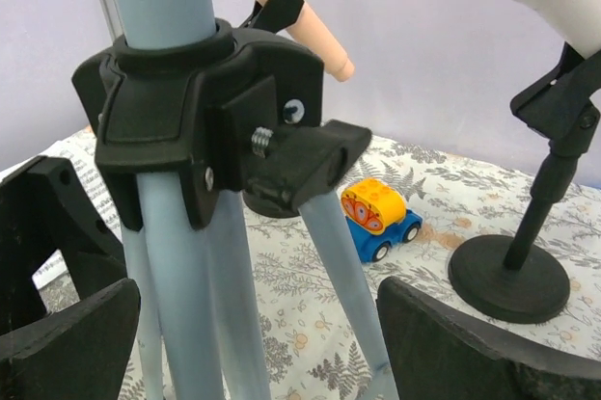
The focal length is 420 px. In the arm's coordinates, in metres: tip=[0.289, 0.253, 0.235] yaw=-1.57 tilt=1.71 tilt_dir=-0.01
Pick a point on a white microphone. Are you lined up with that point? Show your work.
White microphone: pixel (591, 21)
Where the gripper would land if it went straight down: below the picture
Error right in the picture ≈ 0.203 m
Error up in the picture ≈ 0.171 m
Picture right, in the arm's axes = (cos(yaw), sin(yaw)) = (cos(-1.57), sin(-1.57)) = (0.001, -1.000)
Picture up, in the arm's axes = (-sin(yaw), cos(yaw)) = (1.000, 0.001)
Move = error right × picture right + error up × picture up = 0.203 × (0.001, -1.000) + 0.171 × (1.000, 0.001) = (0.171, -0.203) m
Goal = tip + move = (0.289, 0.253) + (0.171, -0.203) = (0.460, 0.050) m
Length of the move = √(0.171² + (-0.203)²) = 0.265 m
Lined up (within 0.02 m)? 0.265 ≥ 0.02, so no
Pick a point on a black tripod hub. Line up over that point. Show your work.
Black tripod hub: pixel (506, 275)
Where the gripper would land if it went straight down: below the picture
Error right in the picture ≈ 0.223 m
Error up in the picture ≈ 0.179 m
Picture right, in the arm's axes = (cos(yaw), sin(yaw)) = (cos(-1.57), sin(-1.57)) = (0.001, -1.000)
Picture up, in the arm's axes = (-sin(yaw), cos(yaw)) = (1.000, 0.001)
Move = error right × picture right + error up × picture up = 0.223 × (0.001, -1.000) + 0.179 × (1.000, 0.001) = (0.179, -0.223) m
Goal = tip + move = (0.289, 0.253) + (0.179, -0.223) = (0.468, 0.030) m
Length of the move = √(0.179² + (-0.223)²) = 0.286 m
Already lined up (within 0.02 m)? 0.286 ≥ 0.02, so no
